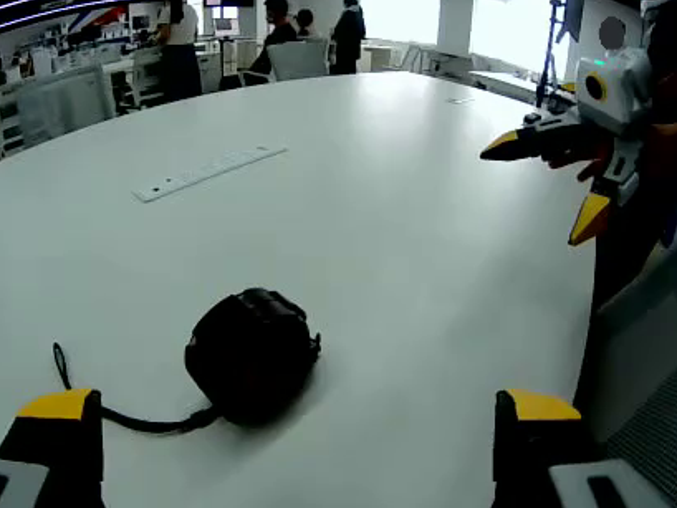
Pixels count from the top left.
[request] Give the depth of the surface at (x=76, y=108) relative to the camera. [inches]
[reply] about 43.3 in
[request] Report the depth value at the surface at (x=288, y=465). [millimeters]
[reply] about 203 mm
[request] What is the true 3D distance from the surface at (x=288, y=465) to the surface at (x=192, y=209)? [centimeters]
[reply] about 36.2 cm
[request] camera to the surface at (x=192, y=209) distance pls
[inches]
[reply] about 17.7 in
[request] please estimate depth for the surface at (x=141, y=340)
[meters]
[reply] about 0.269 m
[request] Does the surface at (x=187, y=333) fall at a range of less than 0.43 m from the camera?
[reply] yes
